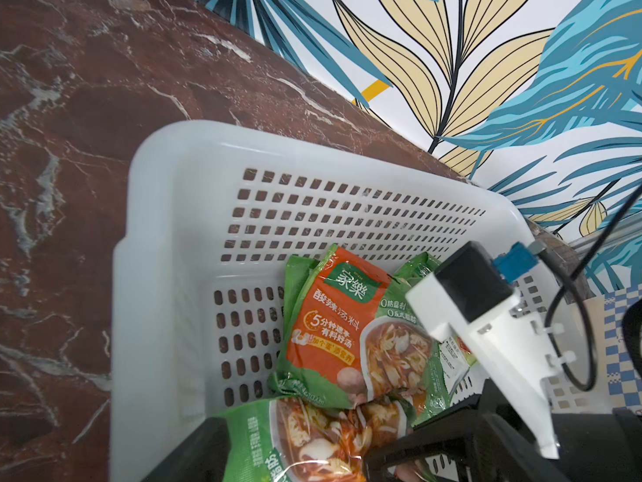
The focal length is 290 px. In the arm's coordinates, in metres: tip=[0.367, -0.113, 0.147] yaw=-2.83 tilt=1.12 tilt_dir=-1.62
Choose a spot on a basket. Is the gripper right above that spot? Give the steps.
Basket: at (239, 198)
Spot straight below the gripper: (250, 436)
Gap right in the image ≈ -0.039 m
Gap up in the image ≈ 0.114 m
Image right, in the arm's axes = (cos(yaw), sin(yaw)) = (cos(-2.83), sin(-2.83)) = (-0.952, -0.307)
Image up, in the arm's axes = (-sin(yaw), cos(yaw)) = (0.307, -0.952)
Move = gap right × image right + gap up × image up = -0.039 × (-0.952, -0.307) + 0.114 × (0.307, -0.952) = (0.072, -0.097) m
Target = tip + move = (0.367, -0.113) + (0.072, -0.097) = (0.439, -0.210) m
Distance to move = √(0.072² + (-0.097)²) = 0.121 m
Lined up (within 0.02 m)? 0.121 ≥ 0.02, so no
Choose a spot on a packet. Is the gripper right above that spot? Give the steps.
Packet: at (359, 351)
Spot straight below the gripper: (250, 436)
Gap right in the image ≈ 0.067 m
Gap up in the image ≈ 0.051 m
Image right, in the arm's axes = (cos(yaw), sin(yaw)) = (cos(-2.83), sin(-2.83)) = (-0.952, -0.307)
Image up, in the arm's axes = (-sin(yaw), cos(yaw)) = (0.307, -0.952)
Move = gap right × image right + gap up × image up = 0.067 × (-0.952, -0.307) + 0.051 × (0.307, -0.952) = (-0.048, -0.069) m
Target = tip + move = (0.367, -0.113) + (-0.048, -0.069) = (0.319, -0.182) m
Distance to move = √((-0.048)² + (-0.069)²) = 0.084 m
Lined up (within 0.02 m)? 0.084 ≥ 0.02, so no
